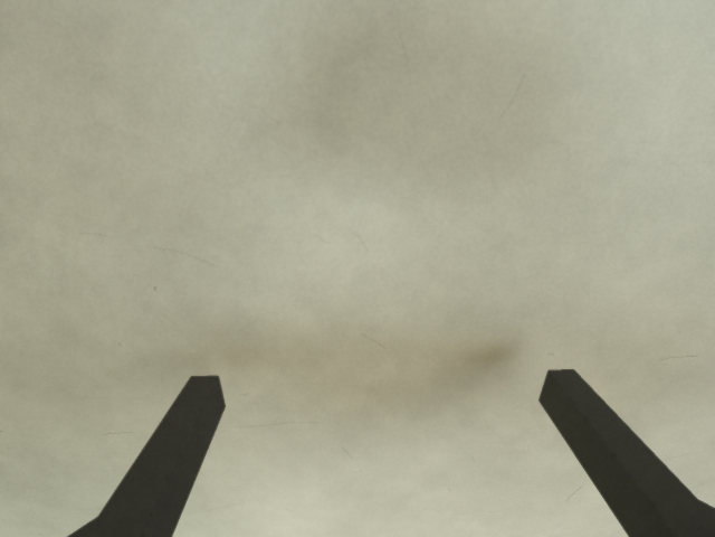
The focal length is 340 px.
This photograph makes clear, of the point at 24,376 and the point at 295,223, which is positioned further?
the point at 24,376

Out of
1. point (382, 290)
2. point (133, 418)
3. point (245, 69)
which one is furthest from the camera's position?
point (133, 418)

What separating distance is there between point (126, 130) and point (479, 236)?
0.09m

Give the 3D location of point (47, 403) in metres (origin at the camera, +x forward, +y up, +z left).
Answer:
(0.121, -0.048, 0.111)

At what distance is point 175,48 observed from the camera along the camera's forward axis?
2.71 inches

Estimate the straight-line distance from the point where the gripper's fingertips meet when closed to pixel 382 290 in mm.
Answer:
28

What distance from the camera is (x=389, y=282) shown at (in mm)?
97

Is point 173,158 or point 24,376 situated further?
point 24,376

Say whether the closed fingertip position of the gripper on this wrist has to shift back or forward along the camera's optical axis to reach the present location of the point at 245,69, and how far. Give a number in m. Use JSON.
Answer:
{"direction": "back", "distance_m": 0.025}

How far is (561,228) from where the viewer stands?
9.0cm

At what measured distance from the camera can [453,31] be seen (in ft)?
0.22

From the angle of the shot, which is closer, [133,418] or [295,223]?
[295,223]

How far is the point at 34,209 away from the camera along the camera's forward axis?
0.281 ft

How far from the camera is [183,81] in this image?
0.07 metres

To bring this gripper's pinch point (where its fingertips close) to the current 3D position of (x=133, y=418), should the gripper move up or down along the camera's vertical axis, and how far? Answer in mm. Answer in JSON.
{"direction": "down", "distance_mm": 22}

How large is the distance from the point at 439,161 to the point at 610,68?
1.53 inches

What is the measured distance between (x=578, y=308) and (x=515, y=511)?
12.2cm

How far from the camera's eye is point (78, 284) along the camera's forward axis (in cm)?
9.7

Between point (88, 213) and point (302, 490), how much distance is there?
0.14m

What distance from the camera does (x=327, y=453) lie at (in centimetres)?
13.8

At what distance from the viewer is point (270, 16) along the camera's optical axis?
0.07 metres

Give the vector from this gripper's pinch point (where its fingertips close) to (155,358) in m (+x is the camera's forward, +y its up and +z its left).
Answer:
(0.016, 0.004, 0.074)

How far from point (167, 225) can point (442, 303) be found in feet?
0.26

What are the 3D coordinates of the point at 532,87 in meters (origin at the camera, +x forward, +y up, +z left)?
(0.073, 0.039, -0.038)

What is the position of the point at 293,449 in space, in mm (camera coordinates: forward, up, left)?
(137, -73, 26)

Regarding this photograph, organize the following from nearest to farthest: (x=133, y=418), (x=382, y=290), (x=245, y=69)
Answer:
(x=245, y=69) < (x=382, y=290) < (x=133, y=418)

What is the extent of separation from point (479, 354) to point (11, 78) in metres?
0.14
